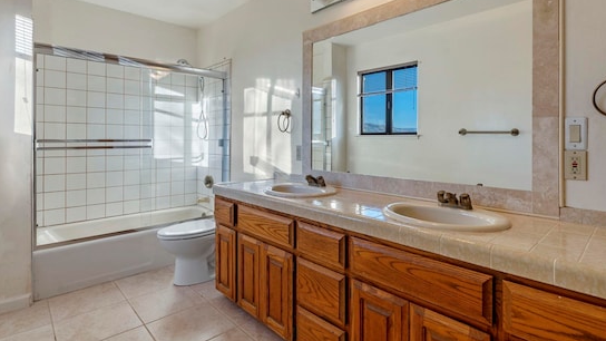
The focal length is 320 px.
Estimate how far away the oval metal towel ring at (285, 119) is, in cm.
261.9
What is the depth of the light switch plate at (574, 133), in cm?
126.6
